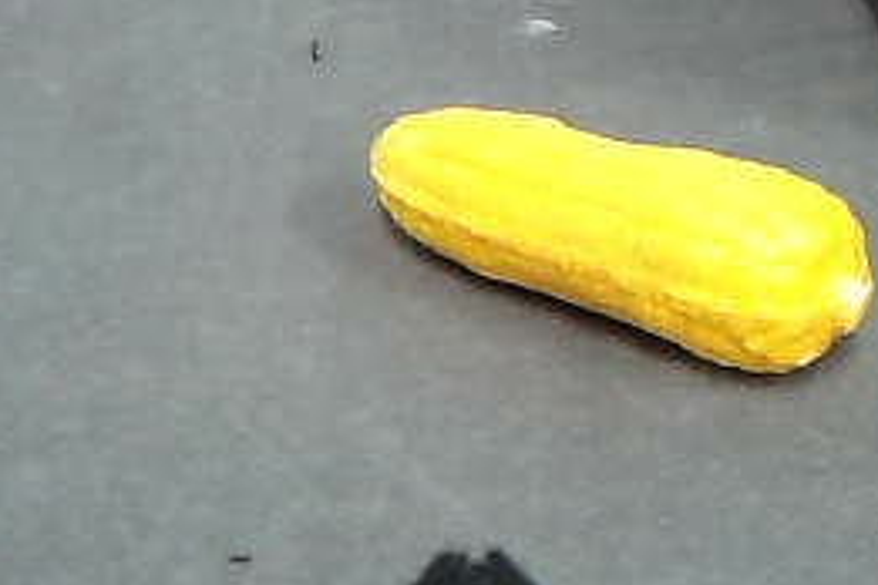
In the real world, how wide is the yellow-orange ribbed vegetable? About 3.9 centimeters
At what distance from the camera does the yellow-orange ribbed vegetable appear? About 32.7 centimeters
